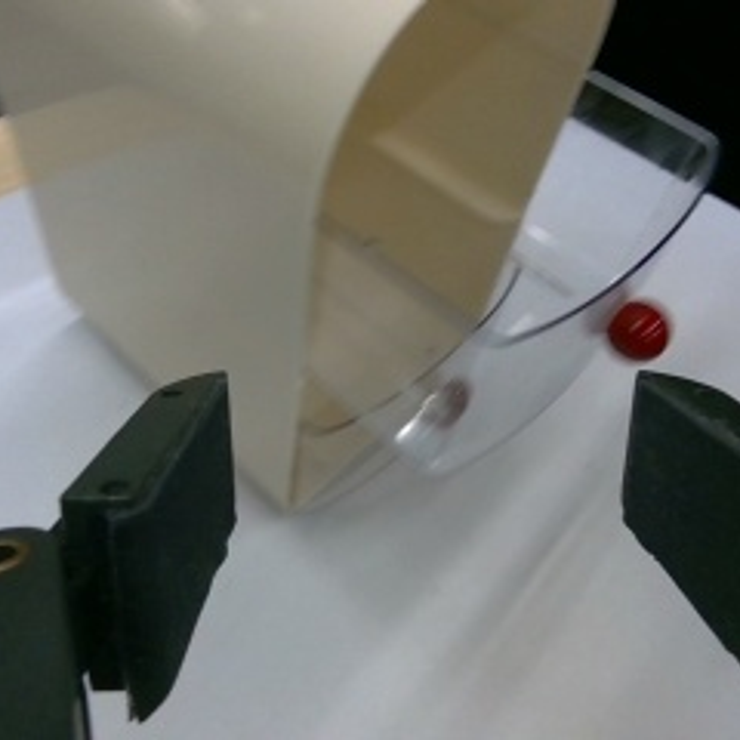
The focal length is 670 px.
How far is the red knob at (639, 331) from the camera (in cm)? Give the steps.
True span: about 1.6 cm
Opposite edges: (608, 331), (670, 331)
Apparent span = 670 - 608 = 62 px
Distance from the camera = focal length * true span / apparent span = 670 * 1.6 / 62 = 17.3 cm
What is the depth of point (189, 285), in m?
0.212
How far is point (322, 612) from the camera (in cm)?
26.5
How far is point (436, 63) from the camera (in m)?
0.252
